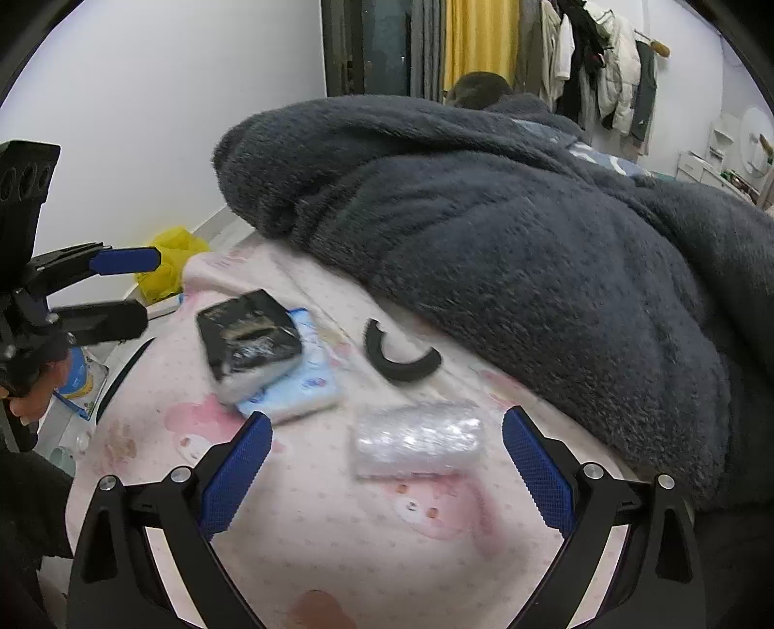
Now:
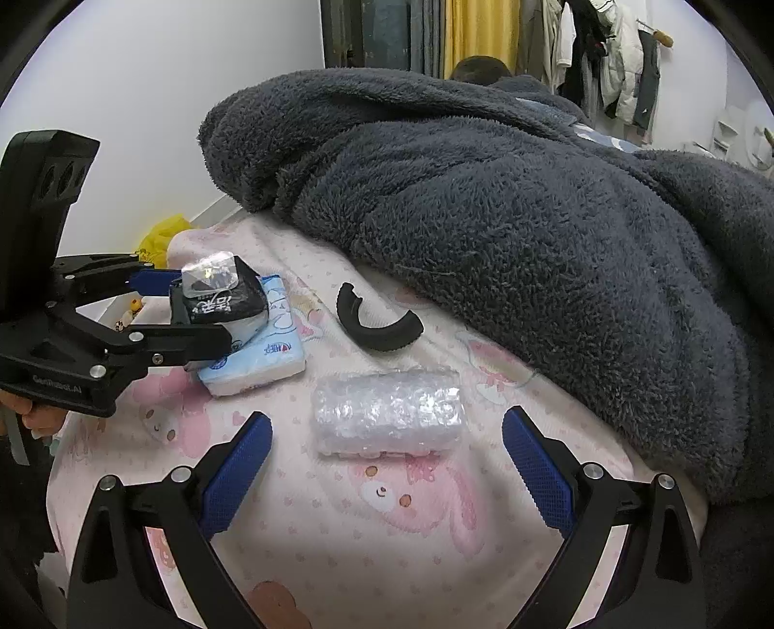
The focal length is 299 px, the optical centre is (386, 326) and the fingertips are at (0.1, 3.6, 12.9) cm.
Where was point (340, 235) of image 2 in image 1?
[360, 269]
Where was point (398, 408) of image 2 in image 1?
[429, 437]
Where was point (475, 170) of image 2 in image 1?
[490, 213]
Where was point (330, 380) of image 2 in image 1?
[367, 413]
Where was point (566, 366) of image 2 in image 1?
[567, 394]
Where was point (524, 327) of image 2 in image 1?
[530, 360]
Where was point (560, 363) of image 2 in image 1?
[561, 391]
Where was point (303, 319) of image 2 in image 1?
[331, 351]
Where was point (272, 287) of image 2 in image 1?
[300, 320]
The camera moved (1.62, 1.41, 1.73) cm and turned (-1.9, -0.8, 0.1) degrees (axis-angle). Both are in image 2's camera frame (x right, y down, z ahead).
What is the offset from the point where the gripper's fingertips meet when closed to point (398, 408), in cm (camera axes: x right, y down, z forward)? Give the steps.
In image 1: (429, 437)
Lens distortion: small
With the camera's turn undone = (429, 437) rotated by (1.9, 0.8, -0.1) degrees = (433, 426)
Shift in x = 433 - 398 = 35 px
Pixels from centre = 433 - 386 = 47 px
Depth = (focal length * move right - pixels from centre * move ahead) / shift = (299 * 1.62 - 47 * 1.73) / 35 = (484.38 - 81.31) / 35 = 403.07 / 35 = 11.5 cm
Right of the camera = (x - centre x) * depth / focal length = (398 - 386) * 11.5 / 299 = 0.5 cm
Down from the camera = (y - centre y) * depth / focal length = (408 - 326) * 11.5 / 299 = 3.2 cm
From the fingertips = (right, down, depth) - fingertips = (0.5, 3.2, 11.5) - (0.1, 3.6, 12.9) = (0.4, -0.4, -1.4) cm
If I closed now, would that point be between the fingertips? yes
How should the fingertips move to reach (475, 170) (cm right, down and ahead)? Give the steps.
In image 1: (490, 213)
Lens distortion: too large to triangulate
Depth by eye ≈ 15.5 cm
Right of the camera ≈ 5.3 cm
Down from the camera ≈ -9.4 cm
From the fingertips = (right, down, depth) - fingertips = (5.3, -9.4, 15.5) - (0.1, 3.6, 12.9) = (5.2, -13.0, 2.6) cm
If I closed now, would that point be between the fingertips? no
